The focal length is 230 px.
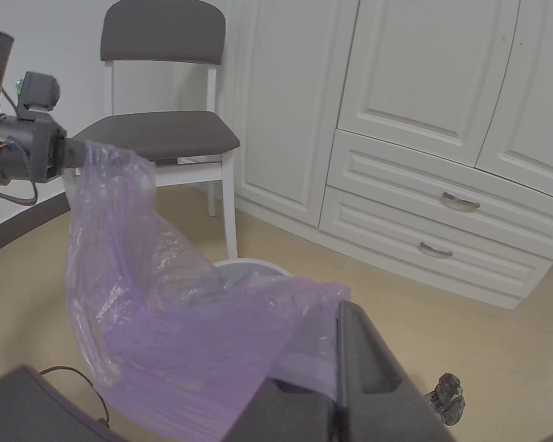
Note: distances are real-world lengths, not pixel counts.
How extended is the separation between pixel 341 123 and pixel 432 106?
25.5 cm

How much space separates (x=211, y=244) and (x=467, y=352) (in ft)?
2.93

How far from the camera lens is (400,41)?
388 mm

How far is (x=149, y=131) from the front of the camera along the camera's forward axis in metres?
0.46

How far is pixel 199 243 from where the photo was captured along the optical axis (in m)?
0.85

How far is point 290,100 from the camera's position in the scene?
0.64 meters

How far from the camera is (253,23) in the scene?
57.3cm

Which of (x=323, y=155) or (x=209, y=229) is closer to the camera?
(x=323, y=155)

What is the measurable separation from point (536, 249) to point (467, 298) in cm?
29.7

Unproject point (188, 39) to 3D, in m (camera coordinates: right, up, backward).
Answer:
(-0.300, 0.527, -0.561)

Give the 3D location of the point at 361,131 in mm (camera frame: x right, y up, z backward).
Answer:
(227, 245, -561)

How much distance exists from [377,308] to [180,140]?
675 mm

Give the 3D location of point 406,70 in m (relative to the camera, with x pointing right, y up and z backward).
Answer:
(0.302, 0.366, -0.417)

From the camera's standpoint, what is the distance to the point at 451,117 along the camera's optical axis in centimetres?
40.8

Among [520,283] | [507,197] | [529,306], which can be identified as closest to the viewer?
[507,197]

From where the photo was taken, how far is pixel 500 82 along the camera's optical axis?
11.66 inches

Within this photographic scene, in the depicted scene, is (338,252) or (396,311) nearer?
(396,311)

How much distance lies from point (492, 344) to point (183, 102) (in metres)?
1.46

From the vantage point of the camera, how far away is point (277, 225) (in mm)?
939

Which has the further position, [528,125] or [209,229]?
[209,229]

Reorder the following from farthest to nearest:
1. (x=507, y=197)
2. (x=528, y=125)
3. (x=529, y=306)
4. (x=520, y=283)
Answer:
1. (x=529, y=306)
2. (x=520, y=283)
3. (x=507, y=197)
4. (x=528, y=125)

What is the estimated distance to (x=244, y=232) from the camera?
911mm

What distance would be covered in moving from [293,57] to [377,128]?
1.081 feet
